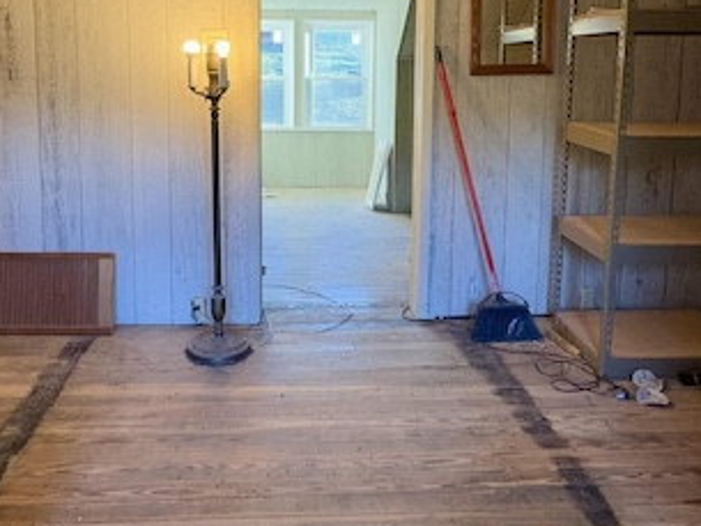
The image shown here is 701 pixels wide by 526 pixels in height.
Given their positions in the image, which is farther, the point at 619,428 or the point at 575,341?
the point at 575,341

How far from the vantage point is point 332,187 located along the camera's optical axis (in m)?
7.53

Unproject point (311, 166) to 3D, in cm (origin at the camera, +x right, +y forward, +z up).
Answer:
(-45, 747, 113)

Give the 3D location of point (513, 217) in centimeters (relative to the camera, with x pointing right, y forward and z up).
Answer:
(80, 333, 25)

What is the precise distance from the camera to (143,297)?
10.7 ft

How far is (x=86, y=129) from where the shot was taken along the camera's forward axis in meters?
3.02

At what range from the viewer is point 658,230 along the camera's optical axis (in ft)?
9.48

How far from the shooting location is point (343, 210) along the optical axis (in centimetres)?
633

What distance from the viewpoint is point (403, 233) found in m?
5.45

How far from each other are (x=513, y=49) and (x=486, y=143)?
48cm

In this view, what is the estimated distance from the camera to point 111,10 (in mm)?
2861

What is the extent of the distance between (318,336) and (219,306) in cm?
50

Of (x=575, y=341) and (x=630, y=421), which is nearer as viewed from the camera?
(x=630, y=421)

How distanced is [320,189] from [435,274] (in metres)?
4.25

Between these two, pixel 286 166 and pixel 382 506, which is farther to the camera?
pixel 286 166

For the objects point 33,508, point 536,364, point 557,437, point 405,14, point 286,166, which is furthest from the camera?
point 286,166

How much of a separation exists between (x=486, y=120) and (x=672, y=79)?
938 mm

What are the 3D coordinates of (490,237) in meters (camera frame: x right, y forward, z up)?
(0.69, 3.35, 0.15)

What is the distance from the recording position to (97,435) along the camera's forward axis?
2.35 metres

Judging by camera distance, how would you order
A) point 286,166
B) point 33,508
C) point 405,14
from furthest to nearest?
1. point 286,166
2. point 405,14
3. point 33,508

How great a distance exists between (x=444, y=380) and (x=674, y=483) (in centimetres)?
89

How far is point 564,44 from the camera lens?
311 cm

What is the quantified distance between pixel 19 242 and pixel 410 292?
1.94 metres
